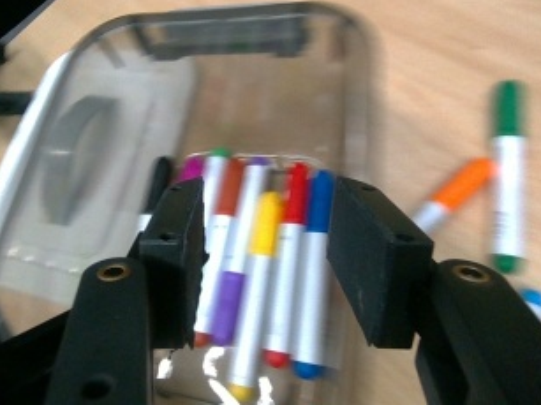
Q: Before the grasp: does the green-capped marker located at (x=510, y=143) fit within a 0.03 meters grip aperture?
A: Yes.
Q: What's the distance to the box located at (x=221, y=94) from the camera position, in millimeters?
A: 337 millimeters.
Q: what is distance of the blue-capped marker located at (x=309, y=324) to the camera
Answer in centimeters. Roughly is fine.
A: 23 centimeters.
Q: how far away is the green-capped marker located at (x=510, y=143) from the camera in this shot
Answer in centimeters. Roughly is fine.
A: 25 centimeters.
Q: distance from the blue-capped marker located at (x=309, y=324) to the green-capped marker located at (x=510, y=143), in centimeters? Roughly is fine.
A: 18 centimeters.
